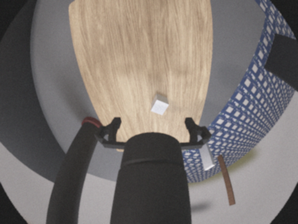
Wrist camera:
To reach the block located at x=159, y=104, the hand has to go right.
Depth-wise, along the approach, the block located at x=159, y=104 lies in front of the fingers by 9 centimeters.
